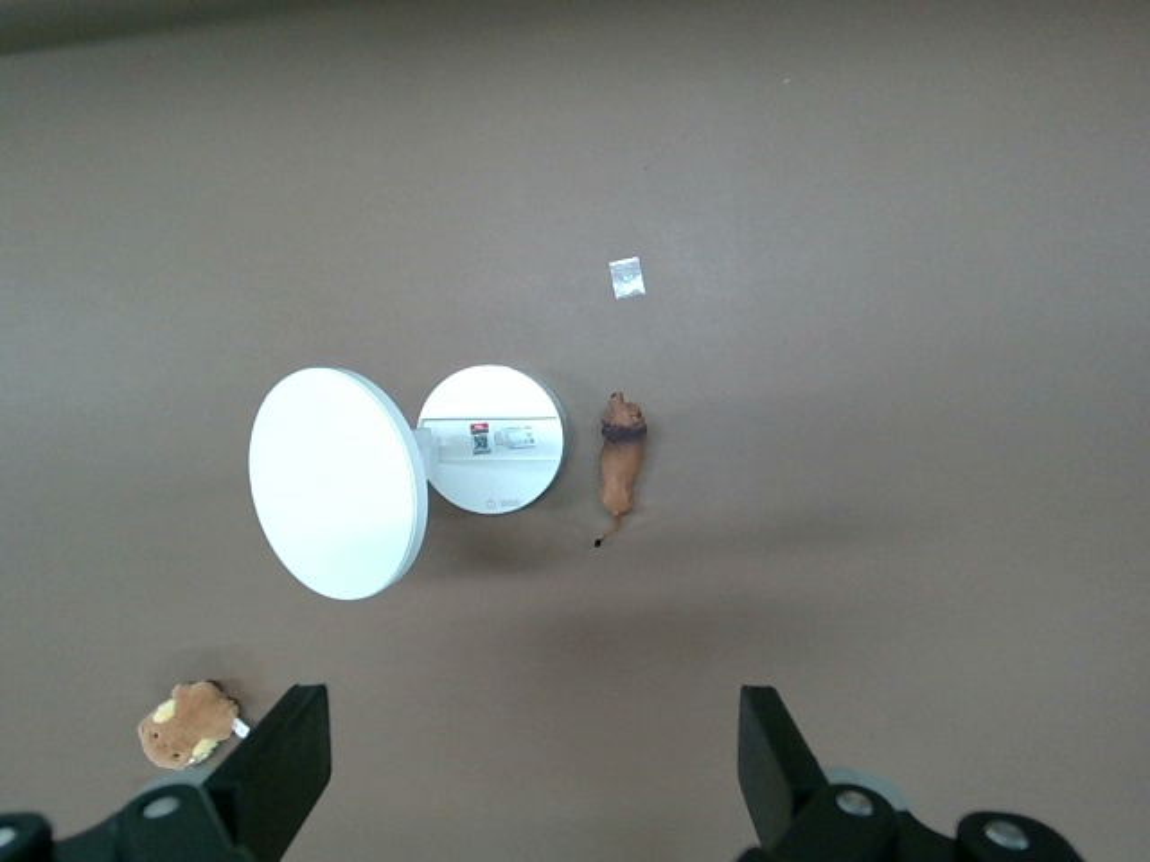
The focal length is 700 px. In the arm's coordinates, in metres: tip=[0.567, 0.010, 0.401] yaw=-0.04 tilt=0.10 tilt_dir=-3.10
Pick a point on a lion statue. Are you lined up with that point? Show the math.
Lion statue: pixel (620, 466)
Spot straight below the gripper: (617, 475)
Offset right in the picture ≈ 0.003 m
Offset up in the picture ≈ 0.007 m
Picture right, in the arm's axes = (cos(yaw), sin(yaw)) = (cos(-0.04), sin(-0.04)) = (0.999, -0.040)
Picture up, in the arm's axes = (-sin(yaw), cos(yaw)) = (0.040, 0.999)
Move = offset right × picture right + offset up × picture up = 0.003 × (0.999, -0.040) + 0.007 × (0.040, 0.999) = (0.003, 0.007) m
Target = tip + move = (0.567, 0.010) + (0.003, 0.007) = (0.570, 0.017) m
Distance to move = √(0.003² + 0.007²) = 0.008 m
Lined up (within 0.02 m)? 0.008 < 0.02, so yes
